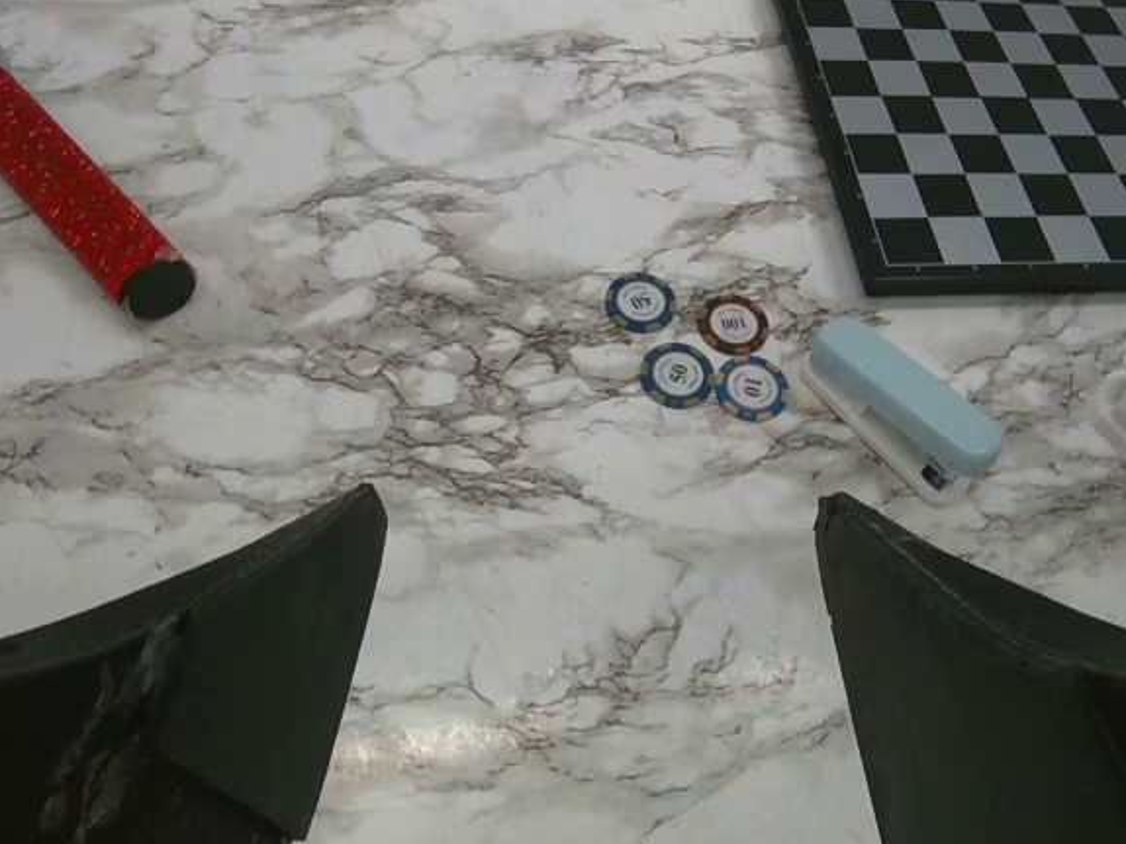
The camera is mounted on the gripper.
less depth (the chessboard @ (1027, 132) vs the stapler @ (940, 443)): The stapler
the stapler @ (940, 443) width estimate: 2 inches
real length of the stapler @ (940, 443): 4 inches
the stapler @ (940, 443)–the chessboard @ (1027, 132) distance: 11 inches
